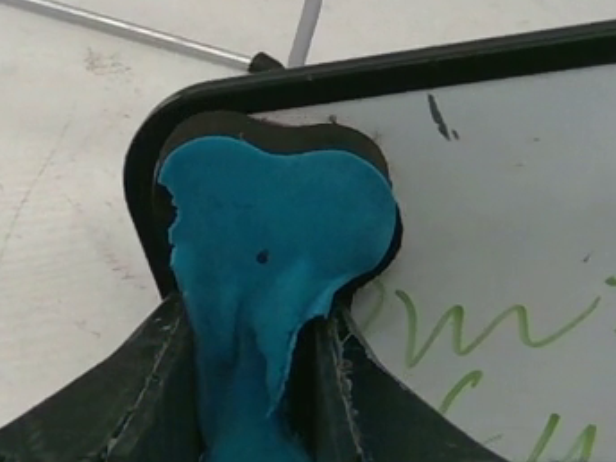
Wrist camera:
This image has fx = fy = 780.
camera-to-surface at (239, 396) distance - 12.3 cm
camera-to-surface at (201, 126) distance - 11.8 cm
camera-to-surface at (154, 54) distance - 33.3 cm
camera-to-surface at (597, 328) distance - 15.0 cm
camera-to-surface at (9, 407) distance - 25.9 cm
